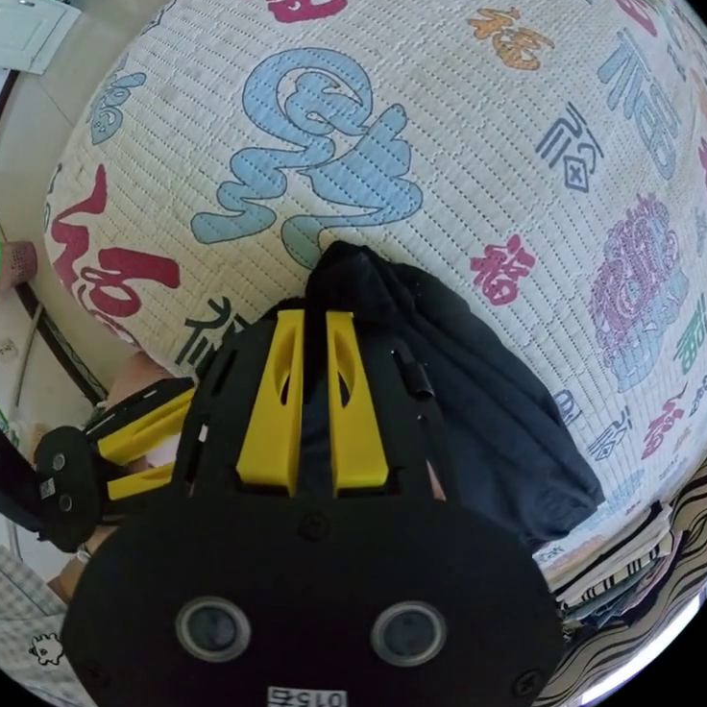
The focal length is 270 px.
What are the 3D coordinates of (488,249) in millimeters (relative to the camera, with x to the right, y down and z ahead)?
(108, -77, 188)

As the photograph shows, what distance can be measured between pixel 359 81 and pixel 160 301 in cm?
26.7

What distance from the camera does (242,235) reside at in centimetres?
19.8

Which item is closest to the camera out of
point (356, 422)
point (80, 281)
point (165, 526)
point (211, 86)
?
point (165, 526)

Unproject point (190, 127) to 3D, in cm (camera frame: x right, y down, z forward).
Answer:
(-13.4, -18.8, 14.7)

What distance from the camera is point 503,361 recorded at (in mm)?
228

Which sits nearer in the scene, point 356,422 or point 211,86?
point 356,422

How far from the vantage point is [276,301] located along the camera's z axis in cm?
22.2

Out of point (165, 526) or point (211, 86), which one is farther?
point (211, 86)

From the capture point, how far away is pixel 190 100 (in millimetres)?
134

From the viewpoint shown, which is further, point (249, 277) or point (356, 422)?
point (249, 277)

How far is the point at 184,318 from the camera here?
0.738ft

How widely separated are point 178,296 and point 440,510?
10.27 inches

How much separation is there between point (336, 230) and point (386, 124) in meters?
0.093

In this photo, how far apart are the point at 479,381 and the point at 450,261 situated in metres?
0.107

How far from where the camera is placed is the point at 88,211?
0.165m

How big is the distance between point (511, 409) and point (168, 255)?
1.173 feet

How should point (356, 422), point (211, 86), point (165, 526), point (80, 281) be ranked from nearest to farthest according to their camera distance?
point (165, 526), point (356, 422), point (211, 86), point (80, 281)

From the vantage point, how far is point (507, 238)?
181 mm

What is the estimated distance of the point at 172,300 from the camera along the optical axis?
0.217 metres

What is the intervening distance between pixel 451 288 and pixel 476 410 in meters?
0.114

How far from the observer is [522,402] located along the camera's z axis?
0.239 m

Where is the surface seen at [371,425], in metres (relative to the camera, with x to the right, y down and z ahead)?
(0.005, 0.020, 0.075)
